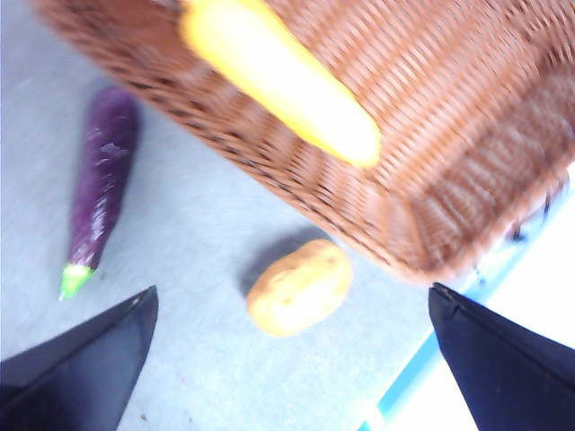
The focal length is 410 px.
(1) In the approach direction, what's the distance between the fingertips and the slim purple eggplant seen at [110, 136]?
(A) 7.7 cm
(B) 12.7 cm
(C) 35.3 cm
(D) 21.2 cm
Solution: D
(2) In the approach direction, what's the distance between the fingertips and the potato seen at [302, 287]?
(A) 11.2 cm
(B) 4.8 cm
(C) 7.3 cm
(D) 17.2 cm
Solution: D
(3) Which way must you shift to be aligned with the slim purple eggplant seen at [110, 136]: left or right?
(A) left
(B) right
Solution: A
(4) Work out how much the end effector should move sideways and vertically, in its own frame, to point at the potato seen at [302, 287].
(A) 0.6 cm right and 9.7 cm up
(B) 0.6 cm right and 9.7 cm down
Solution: B
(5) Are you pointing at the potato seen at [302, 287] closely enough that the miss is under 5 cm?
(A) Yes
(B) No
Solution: B
